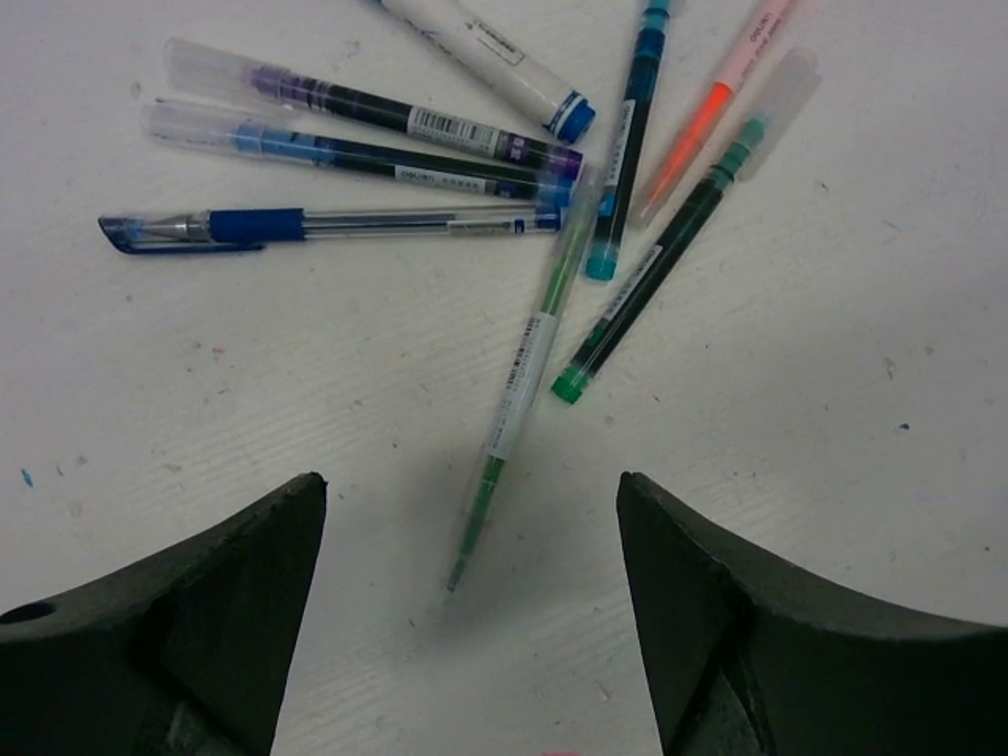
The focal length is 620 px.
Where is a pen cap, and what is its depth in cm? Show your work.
Position in the image: (793, 82)
Edges: (755, 101), (789, 125)
Span in the image = √((789 − 755)² + (125 − 101)²) = 42 px
True span ≈ 1.4 cm
Depth = focal length × true span / span in the image = 620 × 1.4 / 42 = 20.7 cm
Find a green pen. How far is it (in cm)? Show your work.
Position in the image: (578, 227)
Edges: (449, 591), (598, 169)
Span in the image = √((598 − 449)² + (591 − 169)²) = 448 px
True span ≈ 14.7 cm
Depth = focal length × true span / span in the image = 620 × 14.7 / 448 = 20.3 cm
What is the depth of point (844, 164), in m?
0.209
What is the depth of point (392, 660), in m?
0.197
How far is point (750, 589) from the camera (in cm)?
7.9
